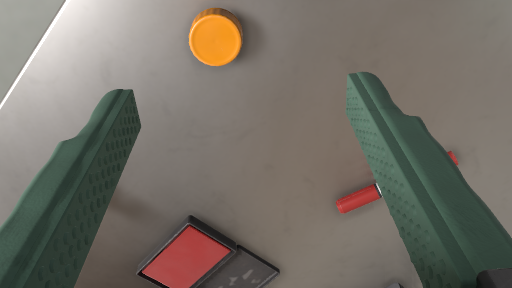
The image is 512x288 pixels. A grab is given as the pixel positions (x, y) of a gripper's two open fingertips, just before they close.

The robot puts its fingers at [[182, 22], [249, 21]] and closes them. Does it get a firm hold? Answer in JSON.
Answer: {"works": true}

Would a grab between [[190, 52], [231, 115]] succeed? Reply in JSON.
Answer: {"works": false, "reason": "finger_hits_object"}

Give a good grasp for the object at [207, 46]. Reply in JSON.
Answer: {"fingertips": [[179, 27], [252, 43]]}

